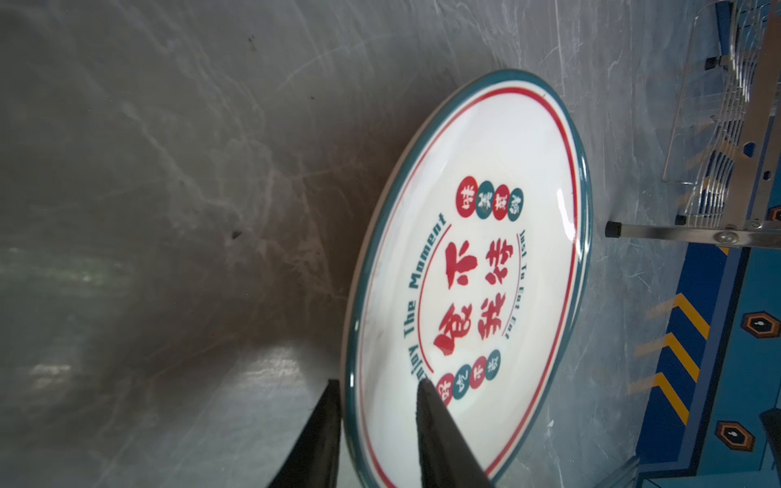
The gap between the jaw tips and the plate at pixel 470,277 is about 3.1 in.
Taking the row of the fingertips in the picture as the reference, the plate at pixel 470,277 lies above it.
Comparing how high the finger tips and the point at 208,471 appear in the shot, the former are higher.
